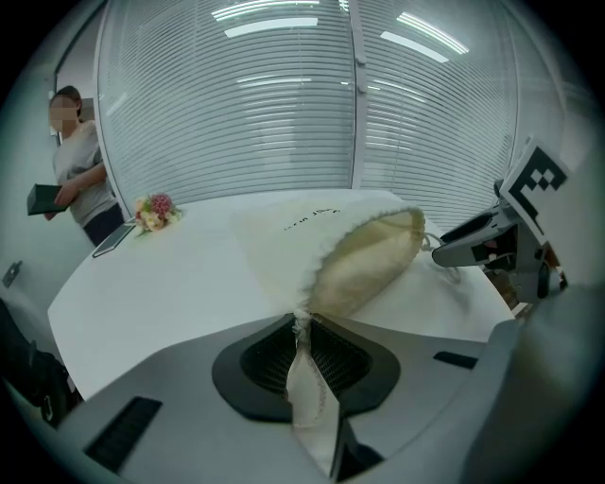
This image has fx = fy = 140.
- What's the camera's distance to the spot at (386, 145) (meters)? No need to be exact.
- Close to 0.39 meters.
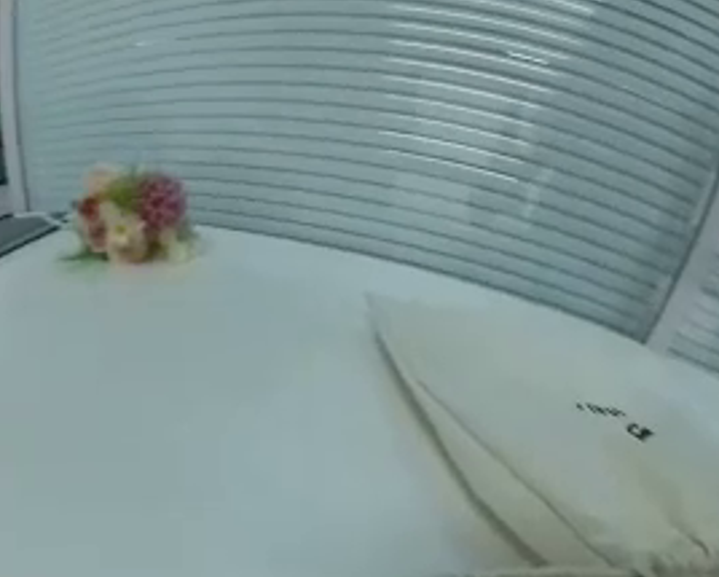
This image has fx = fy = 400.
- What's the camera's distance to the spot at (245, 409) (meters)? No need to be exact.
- Close to 0.22 meters.
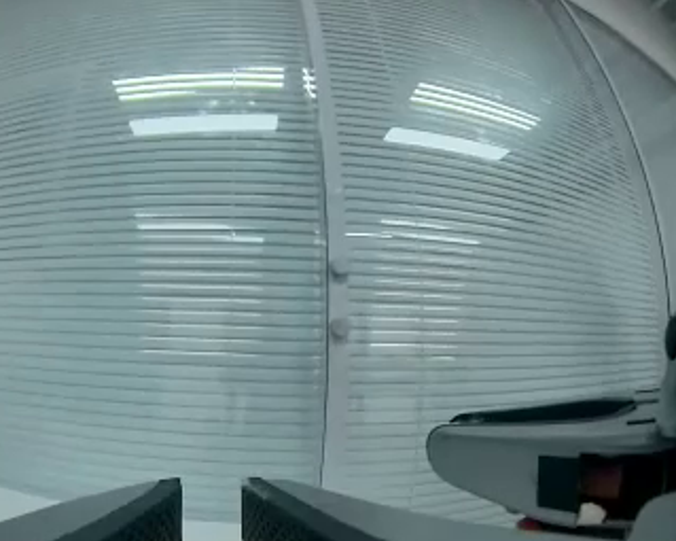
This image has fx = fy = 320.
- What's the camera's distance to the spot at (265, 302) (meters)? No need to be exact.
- Close to 0.51 meters.
